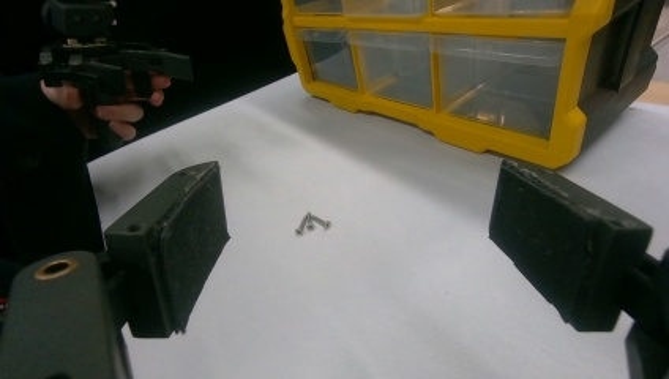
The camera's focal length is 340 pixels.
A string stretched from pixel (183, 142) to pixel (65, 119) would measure 0.149 metres.
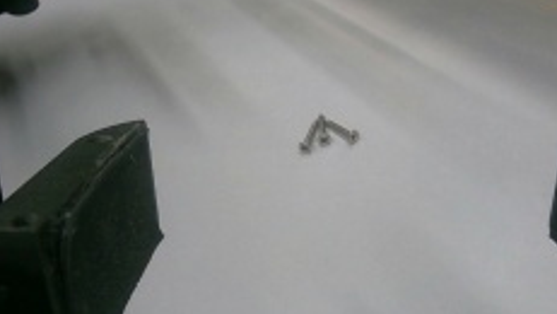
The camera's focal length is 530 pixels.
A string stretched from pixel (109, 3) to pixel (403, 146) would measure 0.350 metres.
